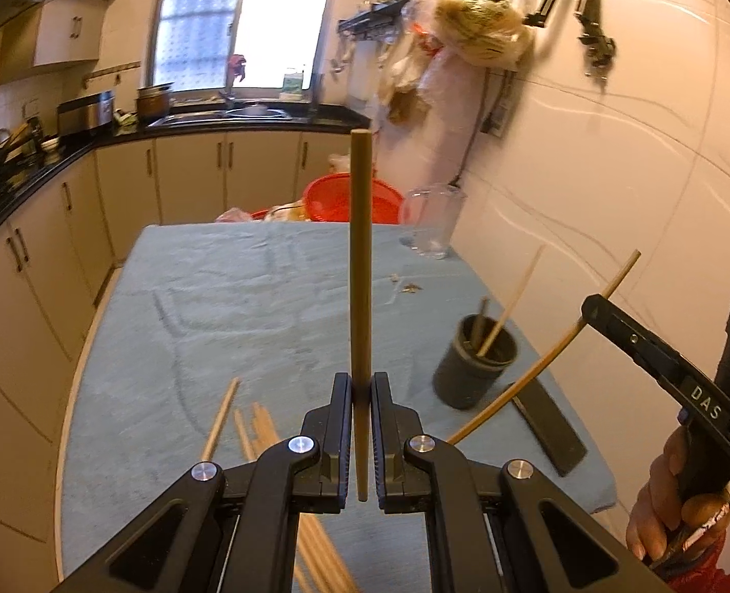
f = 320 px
Report the depth value at the spot at (x=254, y=87).
a: 103 centimetres
b: 67 centimetres
c: 246 centimetres
d: 160 centimetres
d

Report the depth value at the spot at (x=344, y=349).
a: 42 centimetres
b: 27 centimetres
a

Report the depth value at the spot at (x=365, y=42).
a: 493 centimetres
b: 68 centimetres
c: 132 centimetres
d: 255 centimetres
c

